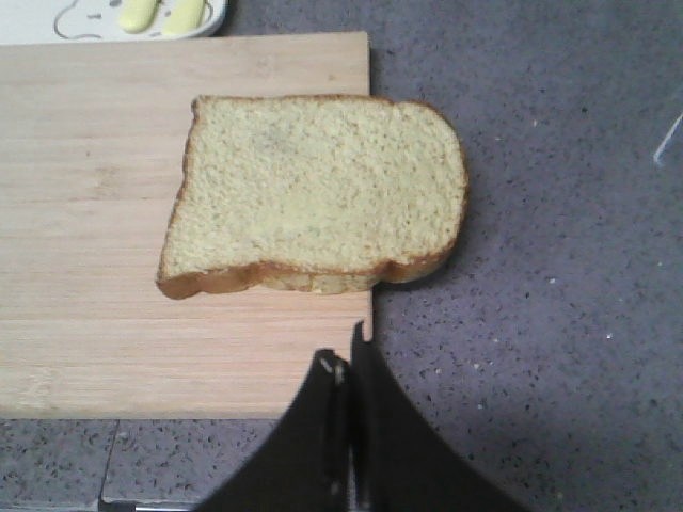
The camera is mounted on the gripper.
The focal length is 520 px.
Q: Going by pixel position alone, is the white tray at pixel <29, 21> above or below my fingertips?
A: above
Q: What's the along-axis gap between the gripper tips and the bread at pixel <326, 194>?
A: approximately 14.6 centimetres
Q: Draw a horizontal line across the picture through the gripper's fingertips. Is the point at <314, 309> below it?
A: no
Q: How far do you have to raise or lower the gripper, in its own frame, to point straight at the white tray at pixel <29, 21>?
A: 8.7 centimetres up
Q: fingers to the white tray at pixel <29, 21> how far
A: approximately 40.2 centimetres
